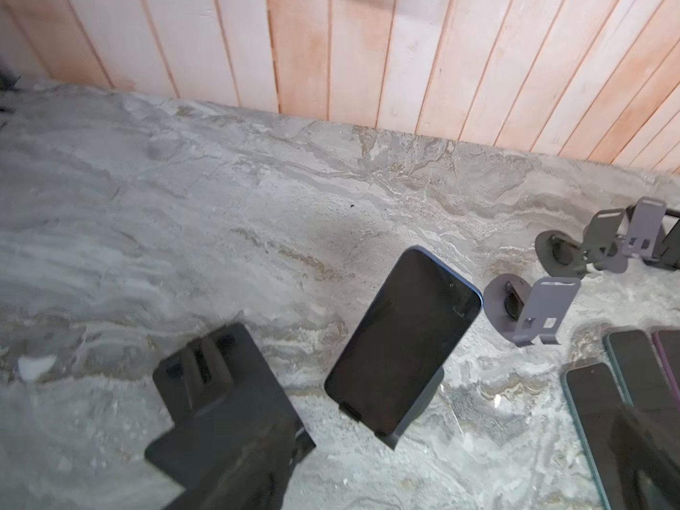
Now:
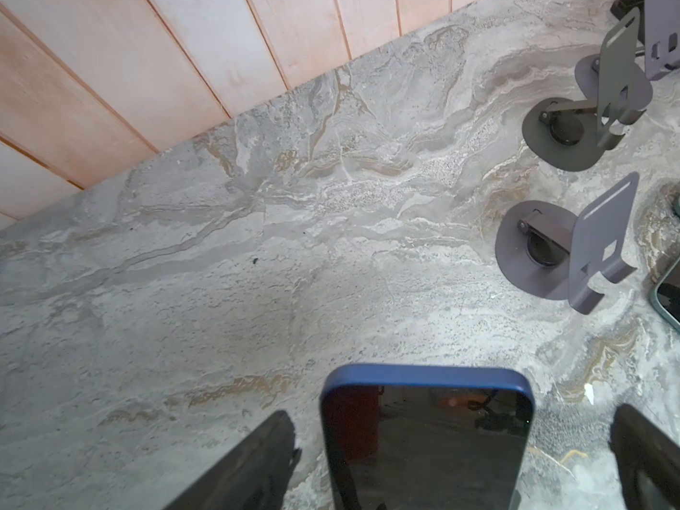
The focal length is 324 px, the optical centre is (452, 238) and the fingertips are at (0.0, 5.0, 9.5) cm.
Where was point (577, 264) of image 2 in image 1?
[526, 315]
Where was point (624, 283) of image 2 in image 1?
[551, 356]
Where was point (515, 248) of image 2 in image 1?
[497, 295]
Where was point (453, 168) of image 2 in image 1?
[485, 232]
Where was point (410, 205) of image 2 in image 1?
[450, 234]
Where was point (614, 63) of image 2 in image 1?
[599, 229]
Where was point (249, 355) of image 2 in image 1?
[322, 249]
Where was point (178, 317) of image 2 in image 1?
[297, 205]
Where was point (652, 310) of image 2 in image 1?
[560, 383]
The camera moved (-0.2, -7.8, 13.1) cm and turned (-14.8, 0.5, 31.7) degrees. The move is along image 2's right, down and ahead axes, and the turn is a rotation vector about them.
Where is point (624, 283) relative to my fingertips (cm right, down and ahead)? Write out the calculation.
Same point in image 1: (551, 356)
Lens distortion: small, but non-square pixels can throw off triangulation
Depth ≈ 26.4 cm
Right of the camera ≈ 14.1 cm
Down from the camera ≈ 3.5 cm
Offset = (right, down, depth) - fingertips = (14.1, 3.5, 26.4) - (0.0, 5.0, 9.5) = (14.1, -1.5, 16.9) cm
Is that point where the fingertips would close? no
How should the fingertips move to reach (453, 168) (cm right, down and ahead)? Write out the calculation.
Same point in image 1: (485, 232)
Lens distortion: small, but non-square pixels can throw off triangulation
Depth ≈ 29.3 cm
Right of the camera ≈ 0.1 cm
Down from the camera ≈ -5.9 cm
Offset = (right, down, depth) - fingertips = (0.1, -5.9, 29.3) - (0.0, 5.0, 9.5) = (0.1, -10.9, 19.8) cm
Is that point where the fingertips would close? no
